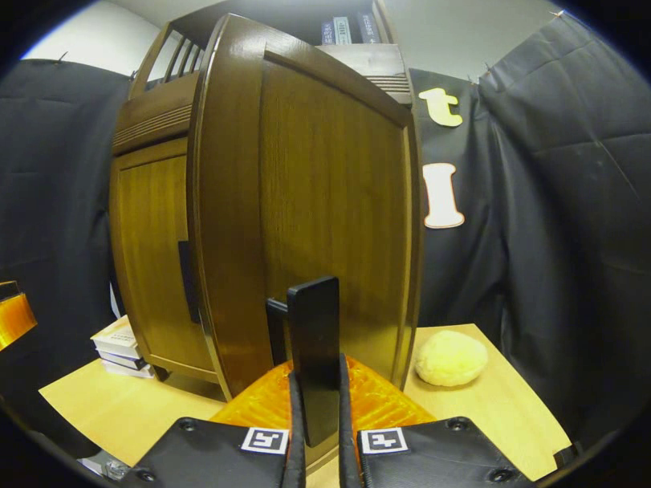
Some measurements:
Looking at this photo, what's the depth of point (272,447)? Point (272,447) sits about 5.4 centimetres away.
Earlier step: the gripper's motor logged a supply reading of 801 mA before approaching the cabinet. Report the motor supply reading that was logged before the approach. 801 mA
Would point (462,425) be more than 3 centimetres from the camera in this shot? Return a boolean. True
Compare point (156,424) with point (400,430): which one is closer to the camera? It's point (400,430).
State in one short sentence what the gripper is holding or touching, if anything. The gripper's fingers are at a dark handle on the wooden cabinet door.
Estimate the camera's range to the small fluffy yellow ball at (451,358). Its depth is about 48.2 centimetres.
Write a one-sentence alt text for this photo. A fisheye view from a gripper shows a brown wooden cabinet with a door open on a light wooden table, with dark curtains behind it.
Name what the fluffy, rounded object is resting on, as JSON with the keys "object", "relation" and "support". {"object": "fluffy, rounded object", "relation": "on", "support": "light wooden table"}
